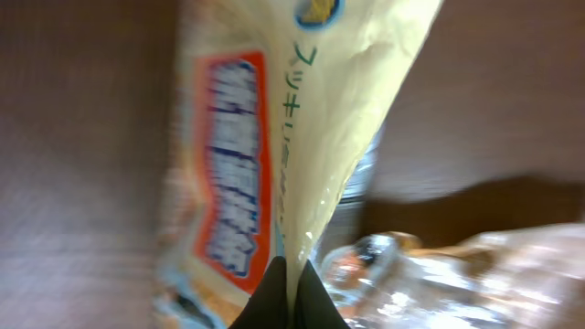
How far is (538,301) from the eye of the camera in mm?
203

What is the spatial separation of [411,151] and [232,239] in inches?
5.09

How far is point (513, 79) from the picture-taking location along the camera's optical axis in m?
0.187

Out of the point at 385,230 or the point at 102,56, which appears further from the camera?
the point at 385,230

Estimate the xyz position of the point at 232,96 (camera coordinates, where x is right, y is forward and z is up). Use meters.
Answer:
(-0.033, 0.170, 0.039)

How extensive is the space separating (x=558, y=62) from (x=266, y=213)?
0.206 m

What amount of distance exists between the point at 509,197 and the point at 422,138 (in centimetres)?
8.5

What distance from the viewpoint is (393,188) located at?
203 millimetres

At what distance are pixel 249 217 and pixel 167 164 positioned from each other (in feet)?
0.204

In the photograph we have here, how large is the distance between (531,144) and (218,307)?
0.239 meters

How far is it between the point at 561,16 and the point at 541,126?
0.220 feet

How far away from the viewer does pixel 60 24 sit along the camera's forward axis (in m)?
0.159

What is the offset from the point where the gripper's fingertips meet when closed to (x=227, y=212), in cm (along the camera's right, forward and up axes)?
(-3.8, 8.7, 0.5)

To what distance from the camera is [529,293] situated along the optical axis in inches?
7.90

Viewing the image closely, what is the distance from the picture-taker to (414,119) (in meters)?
0.189

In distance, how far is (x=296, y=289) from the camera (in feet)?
0.237

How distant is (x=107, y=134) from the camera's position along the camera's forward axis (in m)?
0.178

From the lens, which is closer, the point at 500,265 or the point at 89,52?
the point at 89,52

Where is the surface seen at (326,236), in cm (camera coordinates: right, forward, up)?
(2.6, 21.0, -5.1)

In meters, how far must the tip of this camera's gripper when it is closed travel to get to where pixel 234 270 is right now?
0.103

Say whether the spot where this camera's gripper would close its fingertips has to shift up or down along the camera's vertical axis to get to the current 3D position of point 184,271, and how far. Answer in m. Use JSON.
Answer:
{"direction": "down", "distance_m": 0.037}

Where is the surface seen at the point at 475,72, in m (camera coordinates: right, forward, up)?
(0.116, 0.184, 0.057)

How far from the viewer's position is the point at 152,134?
0.180m

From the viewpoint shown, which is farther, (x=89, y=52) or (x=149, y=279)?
(x=149, y=279)

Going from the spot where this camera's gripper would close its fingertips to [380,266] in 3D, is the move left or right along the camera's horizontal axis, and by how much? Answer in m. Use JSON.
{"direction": "right", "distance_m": 0.057}
